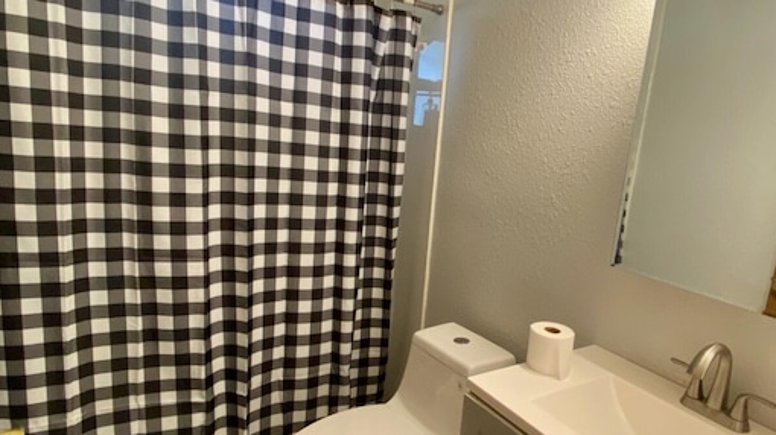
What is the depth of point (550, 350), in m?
1.252
